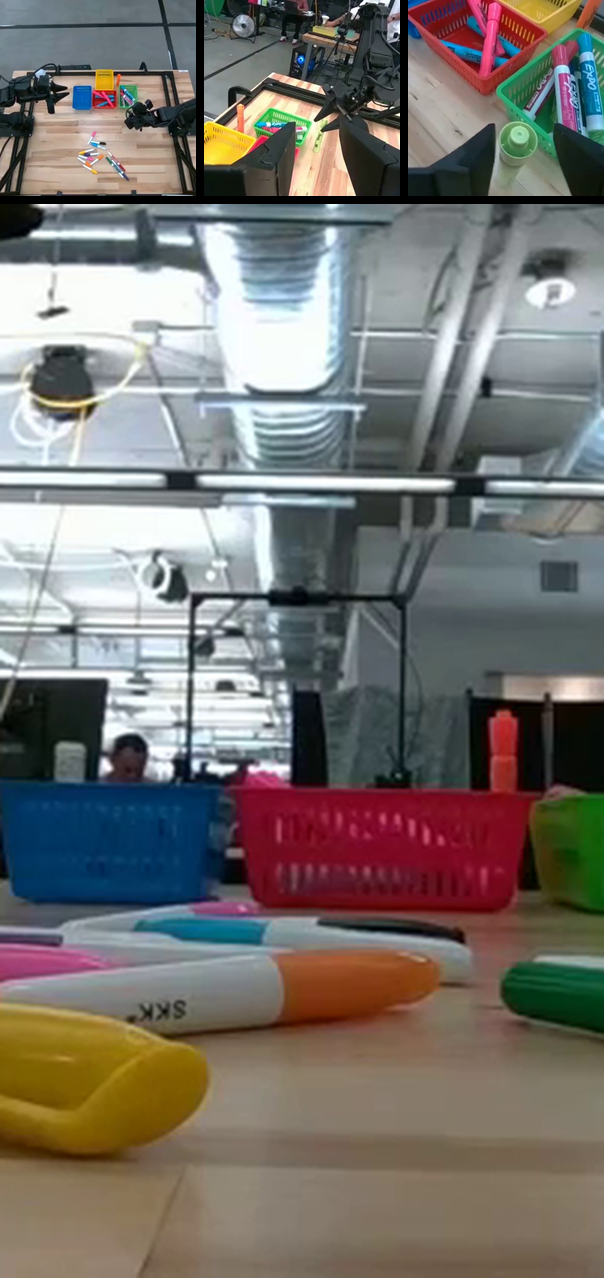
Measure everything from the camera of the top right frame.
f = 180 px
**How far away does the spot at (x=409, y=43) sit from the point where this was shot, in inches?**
11in

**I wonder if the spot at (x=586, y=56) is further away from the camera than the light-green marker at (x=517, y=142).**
yes

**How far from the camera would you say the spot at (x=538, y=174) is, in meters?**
0.19m

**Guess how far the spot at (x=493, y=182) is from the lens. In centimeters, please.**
18cm

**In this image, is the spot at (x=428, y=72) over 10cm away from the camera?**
yes

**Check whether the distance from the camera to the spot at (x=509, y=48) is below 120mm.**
no

